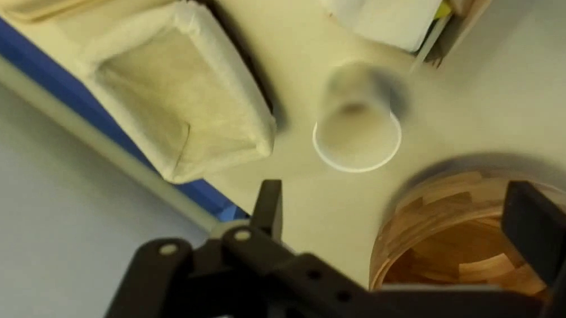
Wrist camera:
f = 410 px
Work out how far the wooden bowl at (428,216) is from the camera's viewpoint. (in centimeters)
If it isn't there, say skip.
44.9
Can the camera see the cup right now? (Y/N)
Y
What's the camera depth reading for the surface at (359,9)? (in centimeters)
36.5
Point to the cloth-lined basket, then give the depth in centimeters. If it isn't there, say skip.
(186,98), 51.5 cm
